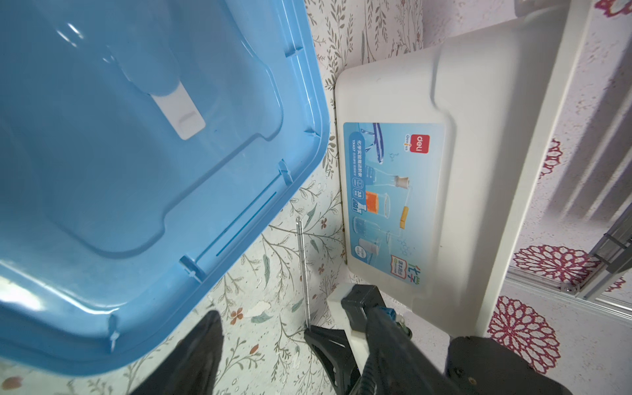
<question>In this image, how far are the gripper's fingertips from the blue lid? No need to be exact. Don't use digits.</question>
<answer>One hundred twenty-five millimetres.</answer>
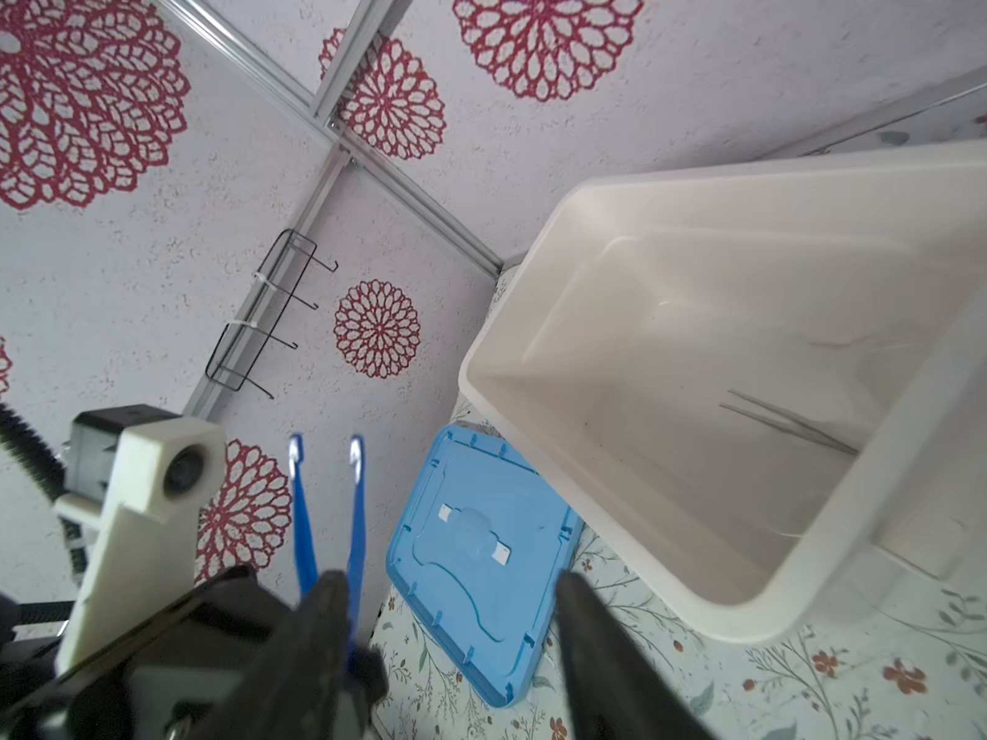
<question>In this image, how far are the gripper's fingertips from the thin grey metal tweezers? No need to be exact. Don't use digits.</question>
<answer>Three hundred sixty-nine millimetres.</answer>
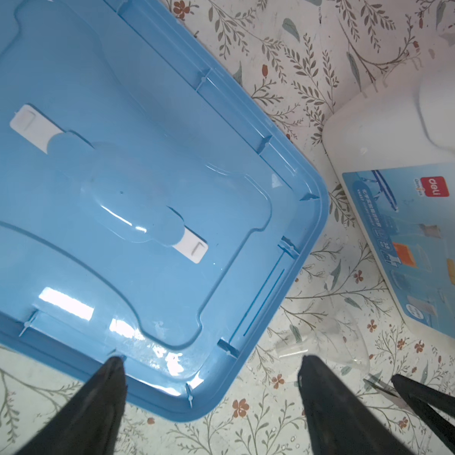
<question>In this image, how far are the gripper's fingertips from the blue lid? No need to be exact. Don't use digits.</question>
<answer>One hundred forty-six millimetres.</answer>
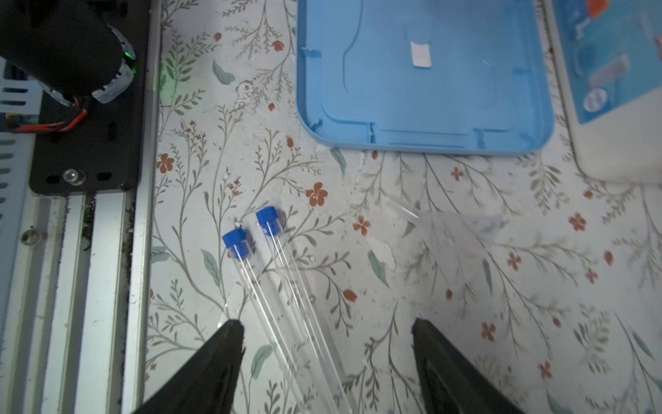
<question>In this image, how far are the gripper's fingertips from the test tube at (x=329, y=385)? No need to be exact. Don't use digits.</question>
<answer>One hundred thirteen millimetres.</answer>
